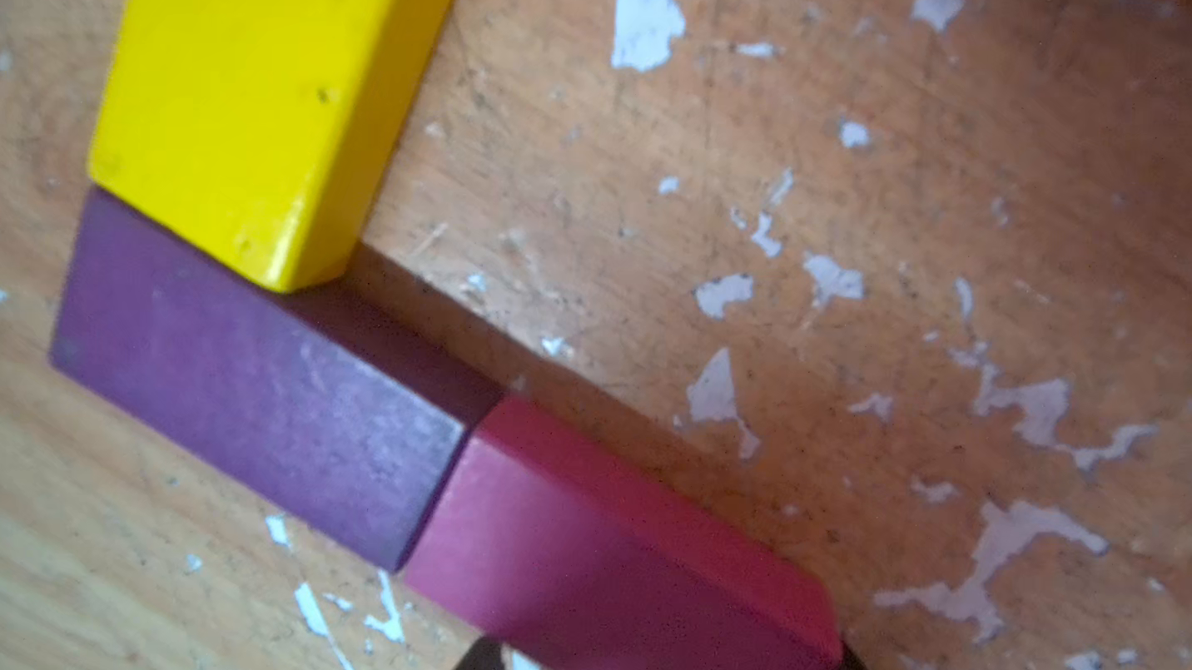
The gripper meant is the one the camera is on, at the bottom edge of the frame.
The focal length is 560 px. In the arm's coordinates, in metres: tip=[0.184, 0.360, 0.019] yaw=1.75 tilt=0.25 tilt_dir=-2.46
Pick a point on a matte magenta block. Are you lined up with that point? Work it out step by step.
Matte magenta block: at (564, 553)
Going straight down, the gripper lands at: (661, 668)
Error right in the picture ~ -0.013 m
Error up in the picture ~ 0.026 m
Picture right, in the arm's axes = (cos(yaw), sin(yaw)) = (cos(1.75), sin(1.75)) = (-0.178, 0.984)
Picture up, in the arm's axes = (-sin(yaw), cos(yaw)) = (-0.984, -0.178)
Move = error right * picture right + error up * picture up = -0.013 * (-0.178, 0.984) + 0.026 * (-0.984, -0.178) = (-0.023, -0.017) m
New position = tip + move = (0.184, 0.360) + (-0.023, -0.017) = (0.161, 0.343) m
Length of the move = sqrt((-0.023)**2 + (-0.017)**2) = 0.029 m
Lined up (within 0.02 m)? 0.029 >= 0.02, so no
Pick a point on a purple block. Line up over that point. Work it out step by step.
Purple block: at (320, 404)
Going straight down, the gripper lands at: (661, 668)
Error right in the picture ~ -0.047 m
Error up in the picture ~ 0.045 m
Picture right, in the arm's axes = (cos(yaw), sin(yaw)) = (cos(1.75), sin(1.75)) = (-0.178, 0.984)
Picture up, in the arm's axes = (-sin(yaw), cos(yaw)) = (-0.984, -0.178)
Move = error right * picture right + error up * picture up = -0.047 * (-0.178, 0.984) + 0.045 * (-0.984, -0.178) = (-0.036, -0.054) m
New position = tip + move = (0.184, 0.360) + (-0.036, -0.054) = (0.148, 0.306) m
Length of the move = sqrt((-0.036)**2 + (-0.054)**2) = 0.065 m
Lined up to begin with (within 0.02 m)? 0.065 >= 0.02, so no
